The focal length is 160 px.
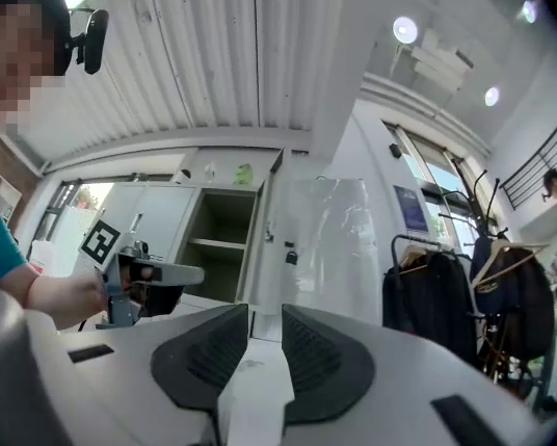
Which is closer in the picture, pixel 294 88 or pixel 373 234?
pixel 373 234

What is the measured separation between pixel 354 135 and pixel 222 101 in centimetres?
151.6

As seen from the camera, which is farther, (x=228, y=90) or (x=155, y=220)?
(x=228, y=90)

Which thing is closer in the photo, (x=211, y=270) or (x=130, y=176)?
(x=211, y=270)

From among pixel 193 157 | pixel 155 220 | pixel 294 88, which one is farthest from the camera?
pixel 193 157

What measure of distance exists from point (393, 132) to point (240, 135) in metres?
3.074

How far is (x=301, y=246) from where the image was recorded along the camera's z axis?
59.1cm

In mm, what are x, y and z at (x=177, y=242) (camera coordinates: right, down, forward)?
(-365, 71, 496)

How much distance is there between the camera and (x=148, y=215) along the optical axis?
53.6cm

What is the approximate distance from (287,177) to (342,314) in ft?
1.504

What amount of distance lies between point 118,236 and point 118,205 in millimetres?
702

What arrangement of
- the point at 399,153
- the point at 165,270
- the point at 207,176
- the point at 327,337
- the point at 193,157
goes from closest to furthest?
1. the point at 327,337
2. the point at 165,270
3. the point at 207,176
4. the point at 193,157
5. the point at 399,153

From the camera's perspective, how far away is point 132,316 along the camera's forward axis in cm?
14.2

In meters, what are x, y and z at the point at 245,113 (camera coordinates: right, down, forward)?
(-0.292, -1.044, 1.304)

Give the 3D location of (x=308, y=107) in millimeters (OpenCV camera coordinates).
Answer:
(280, -1022, 1218)

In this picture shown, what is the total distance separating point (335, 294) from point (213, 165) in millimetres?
818

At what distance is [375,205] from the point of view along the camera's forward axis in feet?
4.019

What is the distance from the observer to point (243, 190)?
2.048ft

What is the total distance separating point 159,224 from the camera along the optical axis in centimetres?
52.3

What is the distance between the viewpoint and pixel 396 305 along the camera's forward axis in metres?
0.742

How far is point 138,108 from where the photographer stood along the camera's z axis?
3.551 ft

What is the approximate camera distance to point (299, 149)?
1.416m

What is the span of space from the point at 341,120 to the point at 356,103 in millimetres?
1957
